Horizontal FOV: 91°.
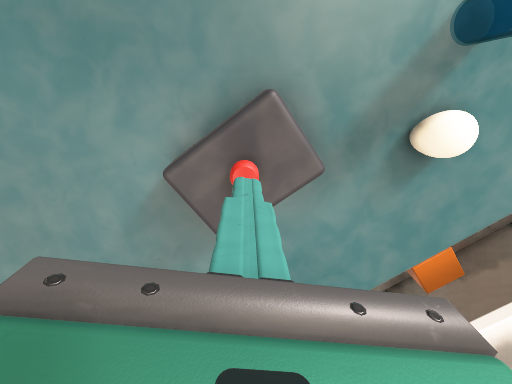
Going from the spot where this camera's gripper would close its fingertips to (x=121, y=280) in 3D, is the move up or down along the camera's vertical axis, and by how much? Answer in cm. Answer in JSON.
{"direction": "down", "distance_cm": 2.4}

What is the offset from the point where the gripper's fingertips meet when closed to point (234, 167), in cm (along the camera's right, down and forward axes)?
(-1.2, -2.3, 2.9)

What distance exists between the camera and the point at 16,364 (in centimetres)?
4.6

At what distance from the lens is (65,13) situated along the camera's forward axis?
0.781ft

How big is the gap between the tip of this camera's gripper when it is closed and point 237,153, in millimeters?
52

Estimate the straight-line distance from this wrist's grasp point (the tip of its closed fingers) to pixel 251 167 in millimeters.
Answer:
36

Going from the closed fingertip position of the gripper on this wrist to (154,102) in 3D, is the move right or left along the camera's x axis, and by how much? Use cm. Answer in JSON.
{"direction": "left", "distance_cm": 10.0}

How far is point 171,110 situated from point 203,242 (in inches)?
6.66

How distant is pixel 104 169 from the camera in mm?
295

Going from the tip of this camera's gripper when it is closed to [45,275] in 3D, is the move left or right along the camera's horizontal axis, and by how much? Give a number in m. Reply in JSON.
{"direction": "left", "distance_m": 0.047}

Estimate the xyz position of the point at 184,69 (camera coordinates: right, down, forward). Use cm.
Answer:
(-7.3, -12.6, 25.9)

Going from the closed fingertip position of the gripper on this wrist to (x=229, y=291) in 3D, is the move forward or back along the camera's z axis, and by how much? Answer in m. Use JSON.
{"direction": "back", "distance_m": 0.137}

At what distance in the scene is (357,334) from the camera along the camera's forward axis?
65mm

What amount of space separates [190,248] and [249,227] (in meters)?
0.23

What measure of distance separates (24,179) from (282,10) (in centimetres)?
34.1

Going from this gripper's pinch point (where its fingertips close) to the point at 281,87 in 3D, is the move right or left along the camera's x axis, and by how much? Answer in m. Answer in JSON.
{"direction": "right", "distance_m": 0.036}

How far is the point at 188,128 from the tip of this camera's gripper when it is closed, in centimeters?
12.1

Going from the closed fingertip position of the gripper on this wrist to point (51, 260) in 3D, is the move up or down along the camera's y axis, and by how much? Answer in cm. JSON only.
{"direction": "down", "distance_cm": 2.0}

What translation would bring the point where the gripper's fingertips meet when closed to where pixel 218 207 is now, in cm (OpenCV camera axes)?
(-3.1, 1.7, 5.5)

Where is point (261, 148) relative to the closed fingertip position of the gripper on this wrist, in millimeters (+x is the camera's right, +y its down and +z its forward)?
(14, -41, 34)
